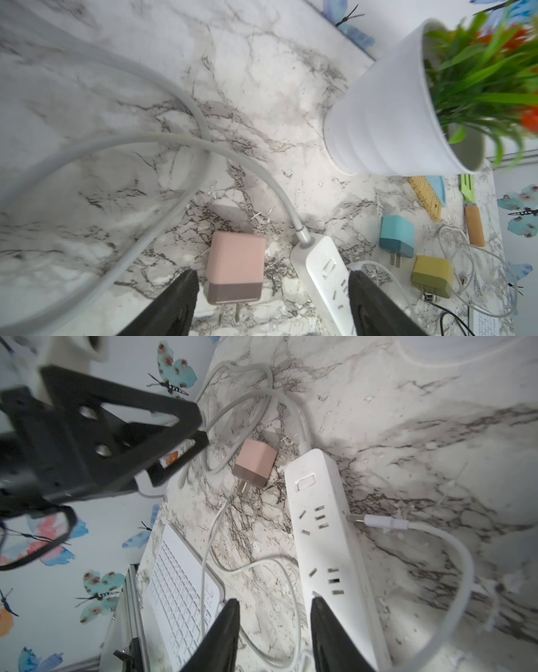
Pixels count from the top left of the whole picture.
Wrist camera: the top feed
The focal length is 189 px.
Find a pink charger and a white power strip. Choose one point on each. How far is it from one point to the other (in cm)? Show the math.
Pink charger: at (235, 265), depth: about 14.2 cm
White power strip: at (323, 276), depth: about 18.0 cm
Offset in the image plane: about 8.1 cm
Depth offset = 18.0 - 14.2 = 3.8 cm
Distance = sqrt(offset in the image plane^2 + depth offset^2) = sqrt(8.1^2 + 3.8^2) = 8.9 cm
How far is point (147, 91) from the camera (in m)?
0.152
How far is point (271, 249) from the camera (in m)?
0.187
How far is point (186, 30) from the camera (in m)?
0.176
